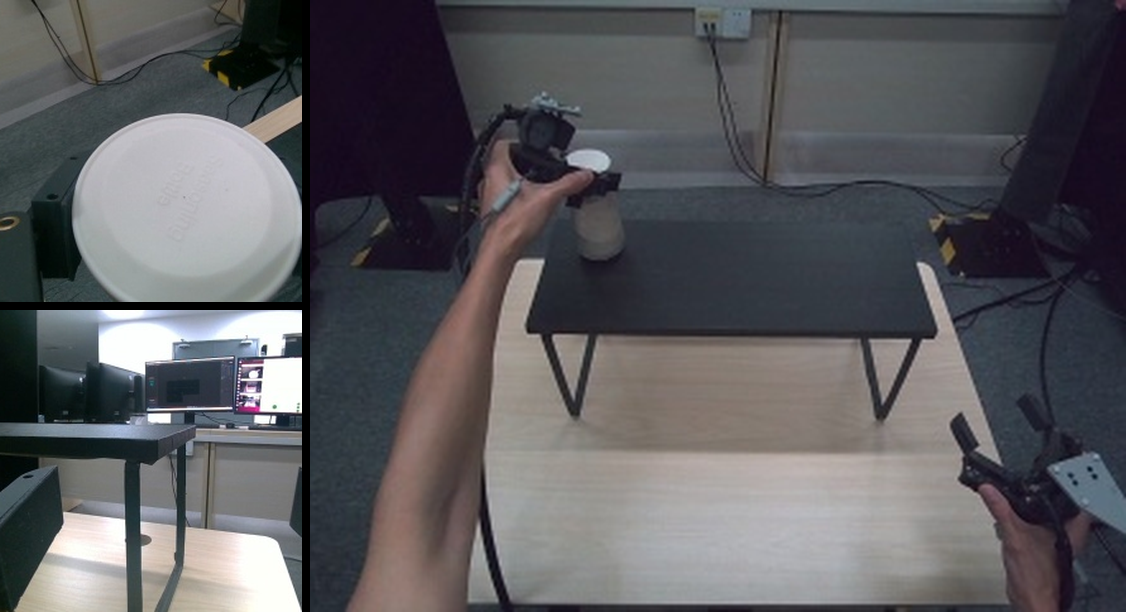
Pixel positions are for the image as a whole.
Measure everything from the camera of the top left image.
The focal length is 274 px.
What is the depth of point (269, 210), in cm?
7.6
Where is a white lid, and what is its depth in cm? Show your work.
Location: (188, 204)
Endpoints: (72, 207), (301, 207)
Size in pixels = 301 - 72 = 229 px
Physical size ≈ 6.4 cm
Depth = focal length · physical size / size in pixels = 274 · 6.4 / 229 = 7.7 cm
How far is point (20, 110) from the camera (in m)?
1.576
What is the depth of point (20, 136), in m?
1.498
